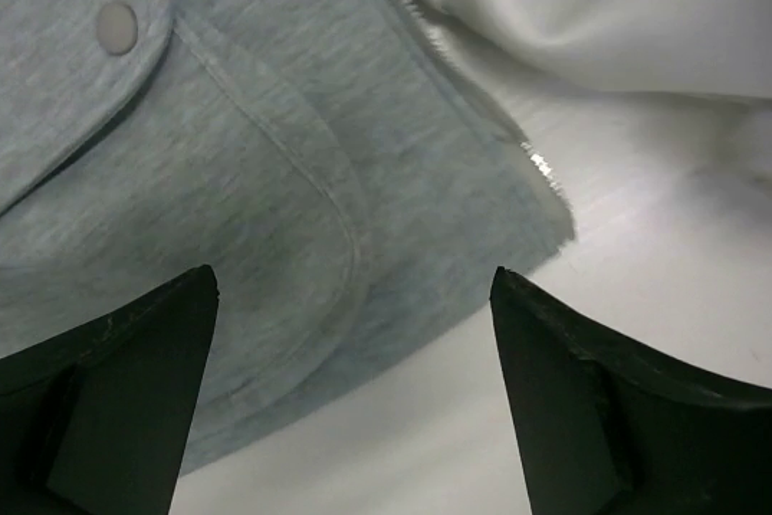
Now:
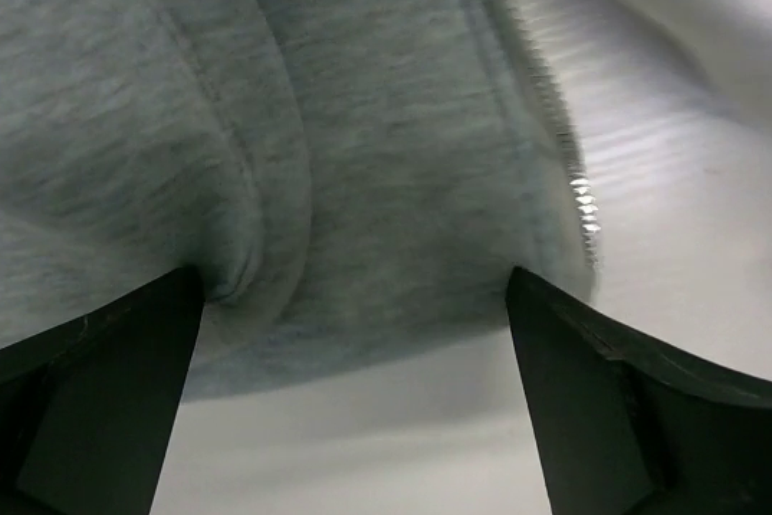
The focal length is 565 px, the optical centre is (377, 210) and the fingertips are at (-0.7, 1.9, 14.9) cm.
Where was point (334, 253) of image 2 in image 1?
[390, 256]
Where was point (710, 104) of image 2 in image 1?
[592, 95]
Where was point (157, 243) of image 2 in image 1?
[272, 277]
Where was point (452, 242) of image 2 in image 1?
[466, 220]
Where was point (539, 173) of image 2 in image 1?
[504, 154]
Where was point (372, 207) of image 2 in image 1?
[406, 215]
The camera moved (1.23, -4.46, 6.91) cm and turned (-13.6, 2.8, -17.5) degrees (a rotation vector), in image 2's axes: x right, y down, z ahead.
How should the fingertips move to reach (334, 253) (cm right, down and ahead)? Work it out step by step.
Match in image 1: (390, 256)
Lens distortion: small
Corrected for the turn = (390, 256) rotated by (13.6, -2.8, 17.5) degrees = (369, 121)
Parallax in y = 121 - 253 = -132 px
Pixels from centre = 121 - 210 = -89 px
Depth = (focal length * move down - pixels from centre * move ahead) / parallax = (565 * (-4.46) - (-89) * 6.91) / (-132) = (-2519.9 - (-614.99)) / (-132) = -1904.91 / (-132) = 14.4 cm
Right of the camera = (x - centre x) * depth / focal length = (334 - 377) * 14.4 / 565 = -1.1 cm
Down from the camera = (y - centre y) * depth / focal length = (253 - 210) * 14.4 / 565 = 1.1 cm
From the fingertips = (right, down, depth) - fingertips = (-1.1, 1.1, 14.4) - (-0.7, 1.9, 14.9) = (-0.4, -0.8, -0.5) cm
Would closing now pinch that exact spot? yes
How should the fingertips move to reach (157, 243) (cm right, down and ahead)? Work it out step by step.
Match in image 1: (272, 277)
Lens distortion: small
Corrected for the turn = (272, 277) rotated by (13.6, -2.8, 17.5) degrees = (248, 105)
Parallax in y = 105 - 243 = -138 px
Pixels from centre = 105 - 210 = -105 px
Depth = (focal length * move down - pixels from centre * move ahead) / parallax = (565 * (-4.46) - (-105) * 6.91) / (-138) = (-2519.9 - (-725.55)) / (-138) = -1794.35 / (-138) = 13.0 cm
Right of the camera = (x - centre x) * depth / focal length = (157 - 377) * 13.0 / 565 = -5.1 cm
Down from the camera = (y - centre y) * depth / focal length = (243 - 210) * 13.0 / 565 = 0.8 cm
From the fingertips = (right, down, depth) - fingertips = (-5.1, 0.8, 13.0) - (-0.7, 1.9, 14.9) = (-4.4, -1.1, -1.9) cm
Would closing now pinch that exact spot? no
